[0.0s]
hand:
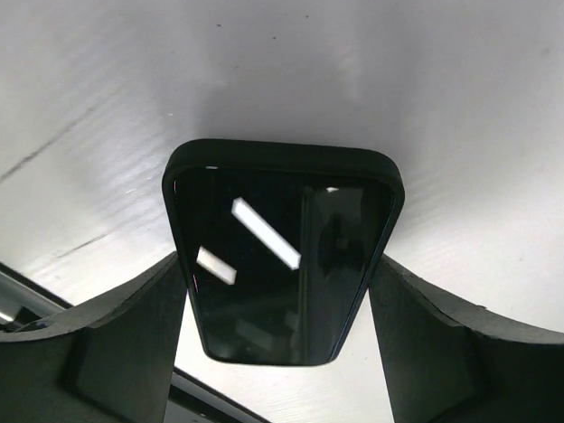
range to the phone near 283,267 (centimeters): 13
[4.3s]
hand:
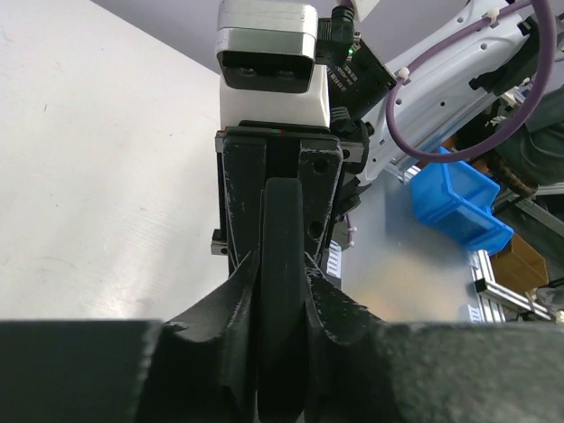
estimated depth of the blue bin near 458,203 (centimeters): 76
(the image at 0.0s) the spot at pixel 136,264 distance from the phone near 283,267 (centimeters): 8
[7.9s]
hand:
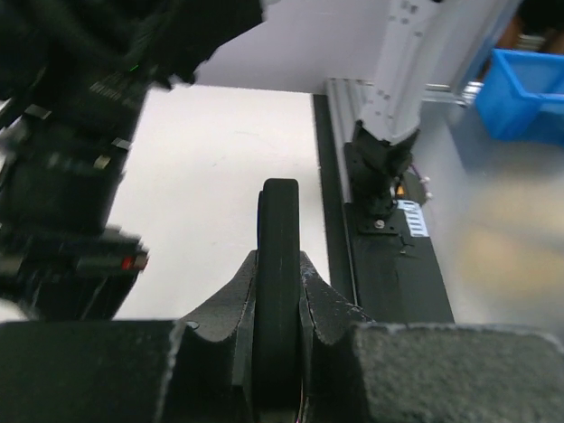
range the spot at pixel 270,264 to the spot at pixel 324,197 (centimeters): 50
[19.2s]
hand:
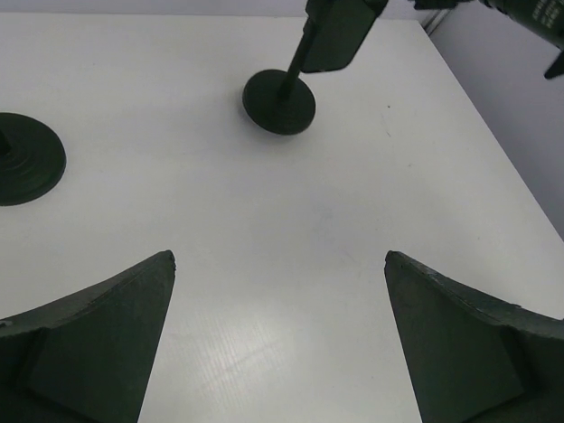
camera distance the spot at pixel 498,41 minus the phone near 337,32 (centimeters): 41
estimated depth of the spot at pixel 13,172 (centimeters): 38
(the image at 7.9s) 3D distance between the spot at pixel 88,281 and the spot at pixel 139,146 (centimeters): 46
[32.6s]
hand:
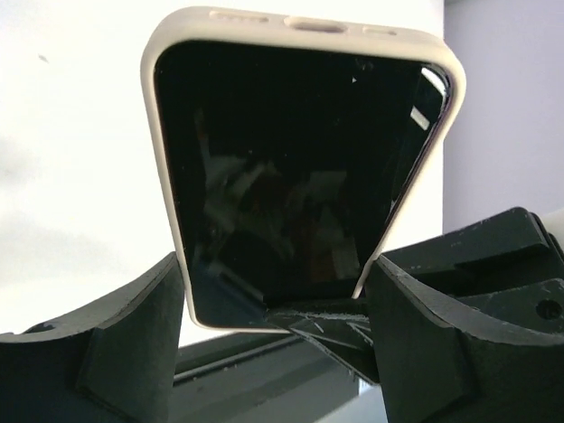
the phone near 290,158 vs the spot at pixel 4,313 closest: phone near 290,158
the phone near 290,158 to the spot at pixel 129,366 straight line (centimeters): 7
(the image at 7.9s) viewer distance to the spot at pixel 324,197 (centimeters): 60
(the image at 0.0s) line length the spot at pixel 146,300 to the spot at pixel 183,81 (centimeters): 7
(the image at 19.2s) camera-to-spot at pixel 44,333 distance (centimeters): 7
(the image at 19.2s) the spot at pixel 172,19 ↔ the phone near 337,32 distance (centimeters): 34
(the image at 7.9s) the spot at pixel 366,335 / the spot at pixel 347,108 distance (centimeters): 75
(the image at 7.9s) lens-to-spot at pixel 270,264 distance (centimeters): 10
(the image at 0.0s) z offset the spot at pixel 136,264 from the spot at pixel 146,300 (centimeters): 7
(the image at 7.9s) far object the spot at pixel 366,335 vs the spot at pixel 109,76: spot at pixel 109,76
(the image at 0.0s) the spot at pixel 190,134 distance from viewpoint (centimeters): 12
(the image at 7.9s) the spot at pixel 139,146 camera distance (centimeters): 62
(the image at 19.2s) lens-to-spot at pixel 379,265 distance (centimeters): 52
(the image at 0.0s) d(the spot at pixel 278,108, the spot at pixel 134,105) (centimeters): 5
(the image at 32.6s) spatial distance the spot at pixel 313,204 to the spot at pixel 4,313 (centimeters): 29
